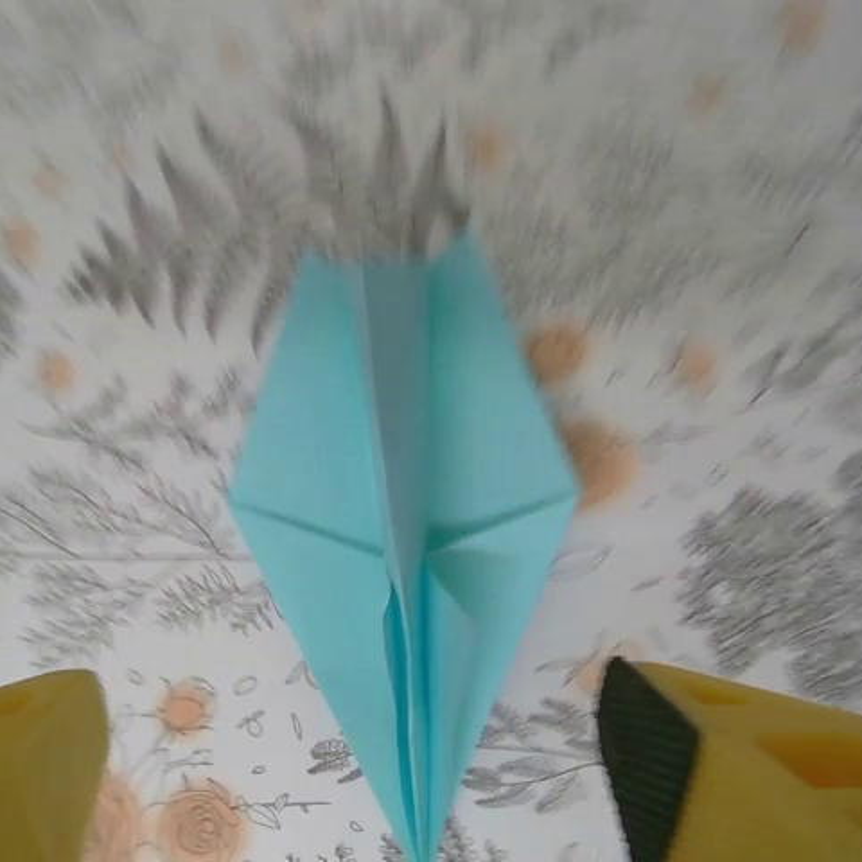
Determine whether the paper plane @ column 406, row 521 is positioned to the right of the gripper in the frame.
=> Yes
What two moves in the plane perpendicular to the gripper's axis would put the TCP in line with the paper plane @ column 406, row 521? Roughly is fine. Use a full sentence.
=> It's 2 cm to the right and 5 cm down in the gripper's frame.
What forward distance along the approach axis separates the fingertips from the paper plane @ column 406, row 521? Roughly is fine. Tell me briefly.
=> Close to 12 cm.
